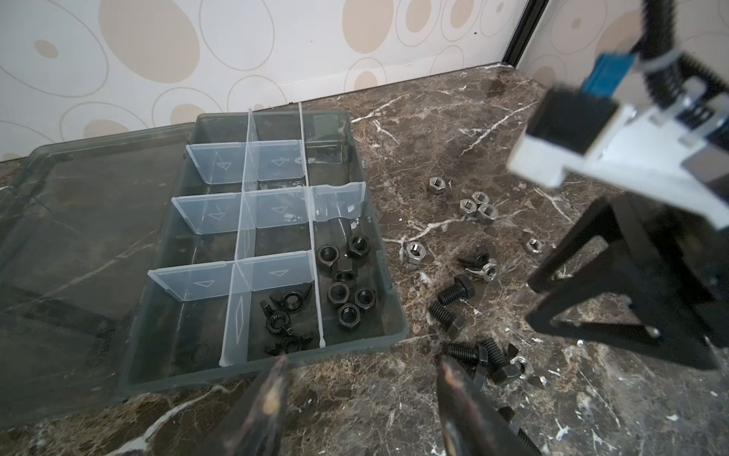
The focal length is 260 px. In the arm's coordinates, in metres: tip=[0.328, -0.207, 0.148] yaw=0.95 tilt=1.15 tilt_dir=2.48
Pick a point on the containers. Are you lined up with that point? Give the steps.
Containers: pixel (275, 265)
Where the gripper would land if lowered vertically: (349, 412)
Gap right in the image: about -0.068 m
Gap up in the image: about 0.095 m
Image right, in the arm's axes = (cos(yaw), sin(yaw)) = (cos(0.95), sin(0.95)) = (0.582, 0.813)
Image up, in the arm's axes = (-sin(yaw), cos(yaw)) = (-0.813, 0.582)
Move = gap right * image right + gap up * image up = -0.068 * (0.582, 0.813) + 0.095 * (-0.813, 0.582) = (-0.117, 0.000) m
Target = tip + move = (0.328, -0.207) + (-0.117, 0.000) = (0.211, -0.207) m
Length of the move = sqrt((-0.117)^2 + 0.000^2) = 0.117 m
Lined up (within 0.02 m)? 0.117 >= 0.02, so no
